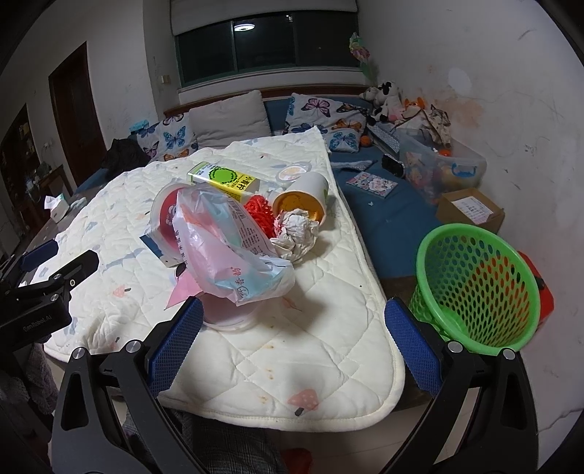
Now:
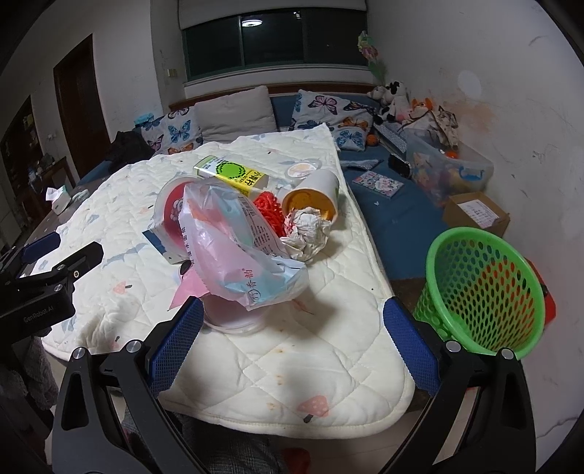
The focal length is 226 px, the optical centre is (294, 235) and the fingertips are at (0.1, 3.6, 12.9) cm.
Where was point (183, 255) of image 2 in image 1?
[178, 257]
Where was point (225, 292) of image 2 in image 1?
[215, 290]
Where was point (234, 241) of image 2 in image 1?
[224, 242]
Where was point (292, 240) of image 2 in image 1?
[281, 241]
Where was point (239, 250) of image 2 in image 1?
[229, 250]
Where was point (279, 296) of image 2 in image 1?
[265, 292]
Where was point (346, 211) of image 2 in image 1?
[336, 212]
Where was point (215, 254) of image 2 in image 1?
[206, 254]
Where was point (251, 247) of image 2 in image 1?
[239, 247]
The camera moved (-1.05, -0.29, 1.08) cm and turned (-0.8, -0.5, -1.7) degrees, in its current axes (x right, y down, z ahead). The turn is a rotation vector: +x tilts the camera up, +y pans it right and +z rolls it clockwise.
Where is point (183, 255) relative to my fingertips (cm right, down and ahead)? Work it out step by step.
Match in image 1: (178, 257)
Lens distortion: too large to triangulate
Depth: about 26.2 cm
Right of the camera: about -14.1 cm
Down from the camera: about 2.5 cm
From the fingertips = (right, down, depth) - fingertips = (-14.1, 2.5, 26.2) - (0.1, 3.6, 12.9) = (-14.2, -1.1, 13.3) cm
If I closed now, would that point be between the fingertips? no
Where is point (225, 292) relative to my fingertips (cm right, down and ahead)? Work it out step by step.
Match in image 1: (215, 290)
Lens distortion: small
Corrected for the turn = (215, 290) rotated by (0.8, 0.5, 1.7) degrees = (216, 284)
Parallax in x = 216 - 225 = -9 px, too small to triangulate
Depth: about 14.9 cm
Right of the camera: about -4.9 cm
Down from the camera: about 4.0 cm
From the fingertips = (right, down, depth) - fingertips = (-4.9, 4.0, 14.9) - (0.1, 3.6, 12.9) = (-5.0, 0.4, 2.0) cm
If I closed now, would that point be between the fingertips? no
